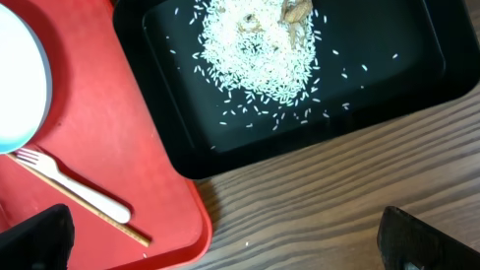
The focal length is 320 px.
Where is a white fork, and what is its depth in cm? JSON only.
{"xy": [30, 158], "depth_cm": 39.3}
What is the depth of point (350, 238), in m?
0.32
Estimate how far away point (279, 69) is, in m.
0.30
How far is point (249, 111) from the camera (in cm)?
32.0
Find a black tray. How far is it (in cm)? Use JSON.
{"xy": [401, 17], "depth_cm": 27.2}
